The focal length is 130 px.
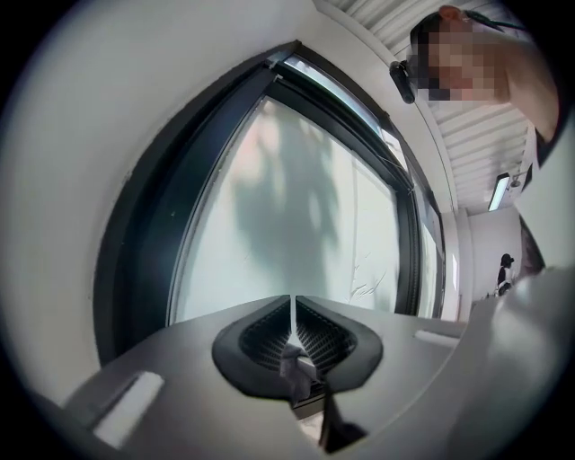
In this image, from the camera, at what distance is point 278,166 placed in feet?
0.998

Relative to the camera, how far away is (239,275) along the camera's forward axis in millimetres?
226

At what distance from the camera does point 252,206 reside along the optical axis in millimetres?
260

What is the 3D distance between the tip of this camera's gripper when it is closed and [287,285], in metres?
0.169

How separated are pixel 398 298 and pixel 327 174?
24.95 inches

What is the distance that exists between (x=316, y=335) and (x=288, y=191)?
0.276 meters

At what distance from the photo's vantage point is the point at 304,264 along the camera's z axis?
29.2 cm

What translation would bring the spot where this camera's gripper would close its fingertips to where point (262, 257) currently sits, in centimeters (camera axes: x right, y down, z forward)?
(-5.6, 0.2, 14.2)

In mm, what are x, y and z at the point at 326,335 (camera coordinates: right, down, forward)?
(24, 68, 71)

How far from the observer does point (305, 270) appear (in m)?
0.291

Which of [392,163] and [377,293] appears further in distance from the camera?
[392,163]

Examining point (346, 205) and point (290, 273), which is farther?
point (346, 205)

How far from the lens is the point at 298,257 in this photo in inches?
11.36

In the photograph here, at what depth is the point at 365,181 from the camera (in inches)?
19.28

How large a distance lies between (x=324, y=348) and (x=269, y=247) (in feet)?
0.668

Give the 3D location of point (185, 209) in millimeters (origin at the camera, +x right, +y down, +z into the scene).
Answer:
(-121, -22, 137)

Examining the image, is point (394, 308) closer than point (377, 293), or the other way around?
point (377, 293)

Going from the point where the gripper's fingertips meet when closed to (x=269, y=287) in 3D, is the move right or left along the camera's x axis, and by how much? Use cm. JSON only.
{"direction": "left", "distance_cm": 4.3}

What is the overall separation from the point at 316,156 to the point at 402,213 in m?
0.577

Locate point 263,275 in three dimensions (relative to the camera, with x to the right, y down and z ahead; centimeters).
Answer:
(-4.7, 8.9, 24.6)

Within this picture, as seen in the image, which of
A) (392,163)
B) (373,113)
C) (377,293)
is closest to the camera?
(377,293)

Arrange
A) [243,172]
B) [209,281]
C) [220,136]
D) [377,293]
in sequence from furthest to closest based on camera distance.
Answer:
[377,293]
[243,172]
[209,281]
[220,136]

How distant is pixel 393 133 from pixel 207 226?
1.321 m

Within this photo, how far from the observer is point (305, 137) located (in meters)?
0.370

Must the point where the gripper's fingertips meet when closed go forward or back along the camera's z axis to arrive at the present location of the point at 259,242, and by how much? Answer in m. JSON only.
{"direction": "forward", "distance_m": 0.144}

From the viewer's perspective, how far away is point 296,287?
27.3 cm

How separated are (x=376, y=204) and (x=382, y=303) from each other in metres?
0.402
